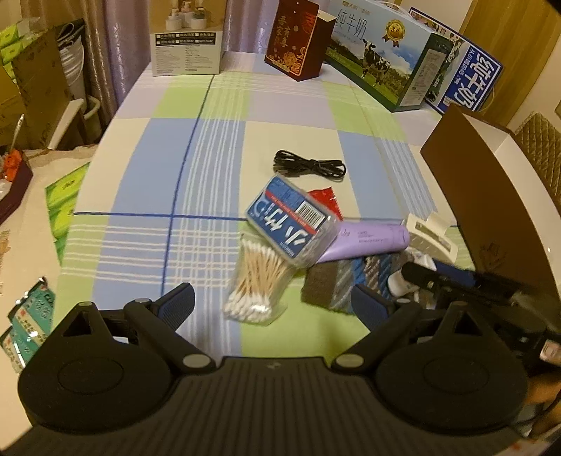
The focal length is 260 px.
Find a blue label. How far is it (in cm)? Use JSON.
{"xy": [289, 221], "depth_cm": 22.8}
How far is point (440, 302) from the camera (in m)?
0.152
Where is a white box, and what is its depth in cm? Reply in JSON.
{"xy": [185, 52], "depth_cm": 37.3}
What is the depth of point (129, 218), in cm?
25.0
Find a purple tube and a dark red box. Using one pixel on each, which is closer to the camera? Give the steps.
Purple tube: pixel (367, 242), depth ≈ 24.5 cm
Dark red box: pixel (297, 38), depth ≈ 39.4 cm
Compare the depths: 24.5 < 39.4
Closer: purple tube
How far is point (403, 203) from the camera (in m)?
0.331
